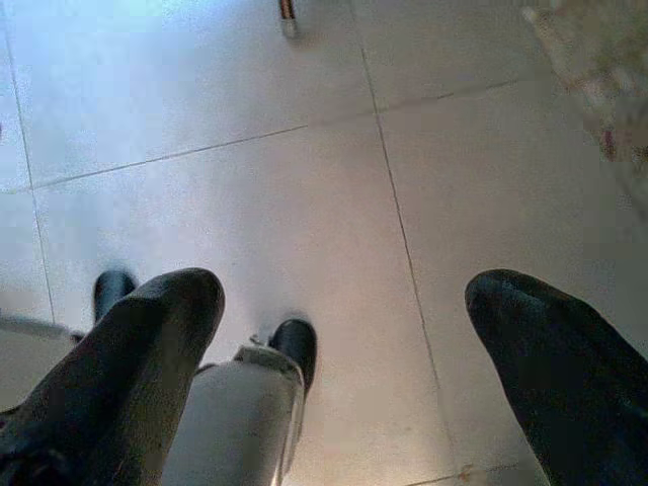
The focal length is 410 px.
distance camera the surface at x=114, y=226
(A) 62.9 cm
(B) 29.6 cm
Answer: (A) 62.9 cm
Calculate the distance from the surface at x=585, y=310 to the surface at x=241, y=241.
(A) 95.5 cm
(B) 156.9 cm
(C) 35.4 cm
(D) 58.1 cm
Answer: (D) 58.1 cm
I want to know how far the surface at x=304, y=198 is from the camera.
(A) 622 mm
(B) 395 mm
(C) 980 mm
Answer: (A) 622 mm
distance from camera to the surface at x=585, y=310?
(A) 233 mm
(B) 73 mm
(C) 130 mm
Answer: (B) 73 mm
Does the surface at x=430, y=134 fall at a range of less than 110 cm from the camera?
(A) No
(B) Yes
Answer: (B) Yes
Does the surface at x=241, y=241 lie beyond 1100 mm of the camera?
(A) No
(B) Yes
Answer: (A) No
